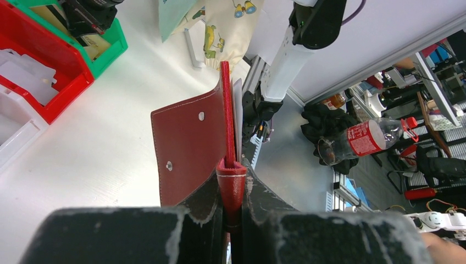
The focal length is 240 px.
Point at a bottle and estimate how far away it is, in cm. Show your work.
Location: (374, 135)
Edge pixels: (363, 122), (371, 153)
Span in pixels = sqrt((371 - 363)^2 + (153 - 122)^2) = 32 px
True span: about 10.2 cm
Distance = focal length * true span / span in pixels = 240 * 10.2 / 32 = 76.5 cm
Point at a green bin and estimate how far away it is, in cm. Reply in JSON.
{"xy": [114, 36], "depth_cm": 50.3}
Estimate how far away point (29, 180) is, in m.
0.37
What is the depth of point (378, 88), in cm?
145.8
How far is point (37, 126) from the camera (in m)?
0.37
